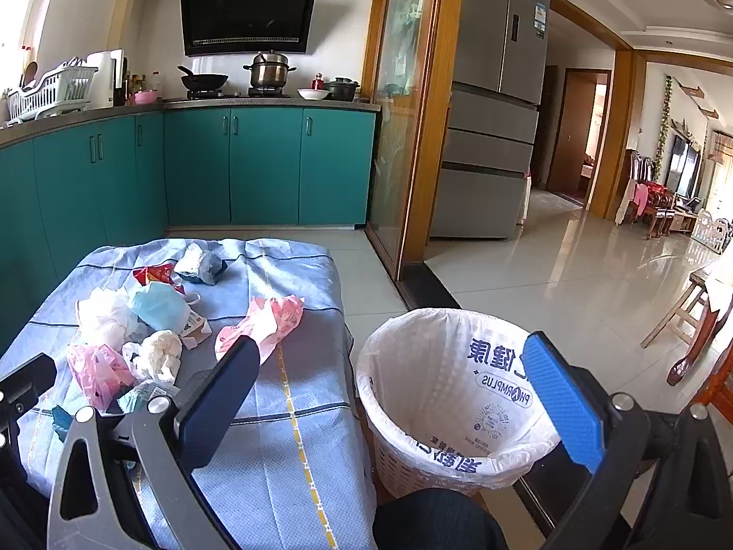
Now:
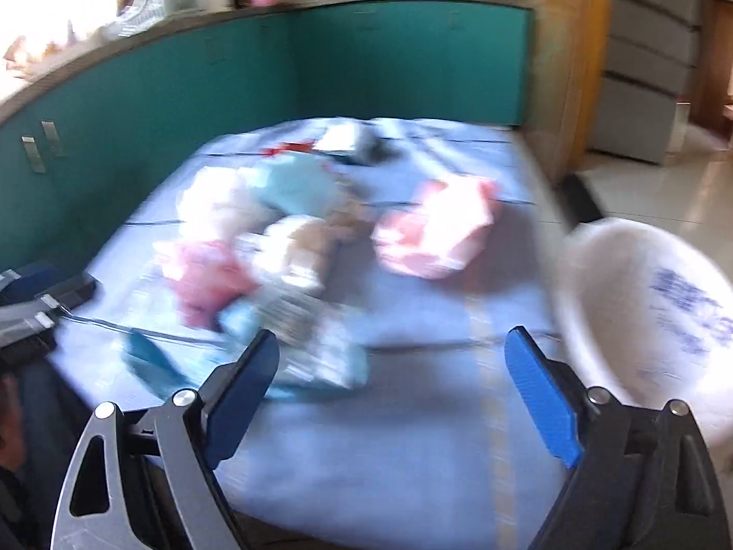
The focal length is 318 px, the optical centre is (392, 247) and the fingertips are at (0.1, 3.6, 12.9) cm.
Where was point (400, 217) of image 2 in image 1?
[228, 330]
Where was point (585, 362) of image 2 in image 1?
[376, 423]
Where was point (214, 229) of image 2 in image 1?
[103, 337]
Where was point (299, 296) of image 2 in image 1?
[166, 387]
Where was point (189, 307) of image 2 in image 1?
[91, 393]
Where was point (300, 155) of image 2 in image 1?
[160, 284]
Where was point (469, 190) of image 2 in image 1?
[269, 308]
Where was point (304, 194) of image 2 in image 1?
[165, 314]
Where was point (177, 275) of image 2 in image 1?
[80, 369]
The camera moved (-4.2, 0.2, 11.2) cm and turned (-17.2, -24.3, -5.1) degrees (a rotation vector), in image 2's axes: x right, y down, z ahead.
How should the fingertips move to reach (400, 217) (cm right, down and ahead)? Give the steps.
Match in image 1: (228, 330)
Lens distortion: too large to triangulate
Depth ≈ 24.5 cm
Right of the camera = (x - centre x) × depth / focal length = (400 - 392) × 24.5 / 318 = 0.6 cm
Down from the camera = (y - centre y) × depth / focal length = (217 - 247) × 24.5 / 318 = -2.3 cm
From the fingertips = (right, down, depth) - fingertips = (0.6, -2.3, 24.5) - (0.1, 3.6, 12.9) = (0.5, -5.9, 11.6) cm
Between the fingers? no
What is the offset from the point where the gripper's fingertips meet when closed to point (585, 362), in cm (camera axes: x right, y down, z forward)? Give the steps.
Match in image 1: (376, 423)
Lens distortion: too large to triangulate
Depth ≈ 20.1 cm
Right of the camera ≈ 15.0 cm
Down from the camera ≈ 8.9 cm
From the fingertips = (right, down, depth) - fingertips = (15.0, 8.9, 20.1) - (0.1, 3.6, 12.9) = (14.9, 5.3, 7.2) cm
Between the fingers? no
